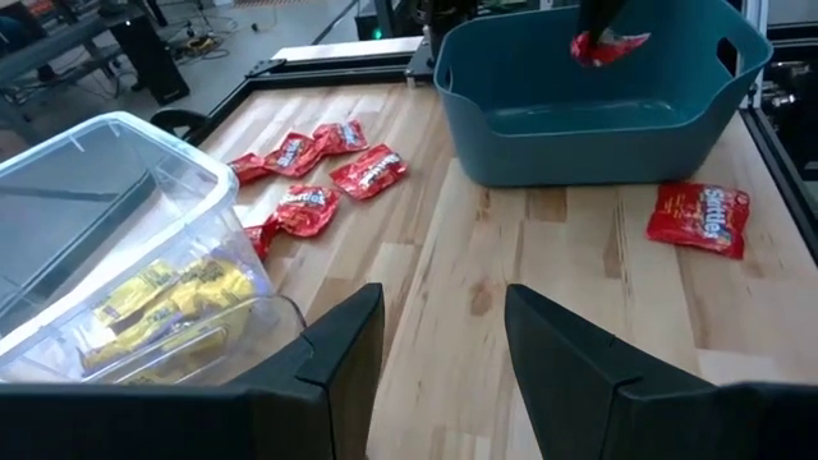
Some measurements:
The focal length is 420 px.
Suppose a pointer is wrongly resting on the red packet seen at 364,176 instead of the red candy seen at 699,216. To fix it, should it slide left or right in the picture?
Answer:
Right
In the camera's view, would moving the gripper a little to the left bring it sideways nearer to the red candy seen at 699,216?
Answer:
No
